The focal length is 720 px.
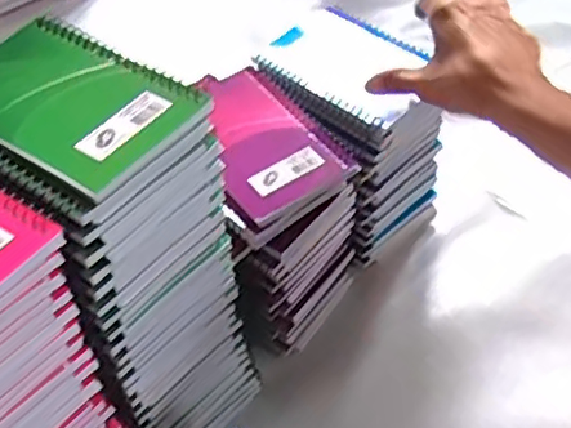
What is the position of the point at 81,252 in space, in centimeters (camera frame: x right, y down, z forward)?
(-9.6, 1.8, 34.1)

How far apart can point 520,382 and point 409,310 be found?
4.03 inches

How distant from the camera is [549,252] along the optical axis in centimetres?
62.0

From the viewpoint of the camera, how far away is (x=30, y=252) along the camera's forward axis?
31.5cm

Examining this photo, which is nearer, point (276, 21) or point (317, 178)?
point (317, 178)

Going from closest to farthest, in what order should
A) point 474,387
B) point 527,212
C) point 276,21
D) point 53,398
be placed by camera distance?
point 53,398 < point 474,387 < point 527,212 < point 276,21

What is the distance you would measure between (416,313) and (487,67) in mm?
253

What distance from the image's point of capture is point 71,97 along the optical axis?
37.4 cm

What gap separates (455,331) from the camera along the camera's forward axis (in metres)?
0.580

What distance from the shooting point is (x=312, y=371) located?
1.866ft

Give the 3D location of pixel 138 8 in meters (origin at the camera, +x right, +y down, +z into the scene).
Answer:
(-0.187, -0.262, 0.922)

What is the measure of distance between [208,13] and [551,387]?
0.615 m

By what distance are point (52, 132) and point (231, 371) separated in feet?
0.755

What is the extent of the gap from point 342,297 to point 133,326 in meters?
0.247

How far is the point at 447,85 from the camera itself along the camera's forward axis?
0.417m

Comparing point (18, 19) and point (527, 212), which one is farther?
point (18, 19)

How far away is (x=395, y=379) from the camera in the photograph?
55.5 centimetres

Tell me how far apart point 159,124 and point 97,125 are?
0.031 metres

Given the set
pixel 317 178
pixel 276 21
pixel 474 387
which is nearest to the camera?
pixel 317 178

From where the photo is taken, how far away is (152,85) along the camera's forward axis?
378mm

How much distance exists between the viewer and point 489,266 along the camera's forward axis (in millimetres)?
624

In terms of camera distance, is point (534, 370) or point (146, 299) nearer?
point (146, 299)

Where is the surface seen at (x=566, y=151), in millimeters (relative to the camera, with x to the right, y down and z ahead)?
(144, -32, 369)
